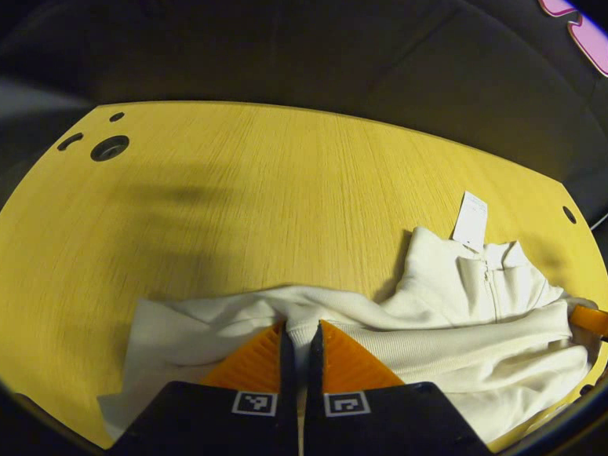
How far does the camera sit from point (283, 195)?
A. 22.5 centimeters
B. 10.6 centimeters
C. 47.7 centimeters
A
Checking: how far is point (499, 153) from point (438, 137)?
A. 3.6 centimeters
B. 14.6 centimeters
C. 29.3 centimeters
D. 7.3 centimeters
B
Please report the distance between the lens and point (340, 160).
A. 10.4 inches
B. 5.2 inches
A
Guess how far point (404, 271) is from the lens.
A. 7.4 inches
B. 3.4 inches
A
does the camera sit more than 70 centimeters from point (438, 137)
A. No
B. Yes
A
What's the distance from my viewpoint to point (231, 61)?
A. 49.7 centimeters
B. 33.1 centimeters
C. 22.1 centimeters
C
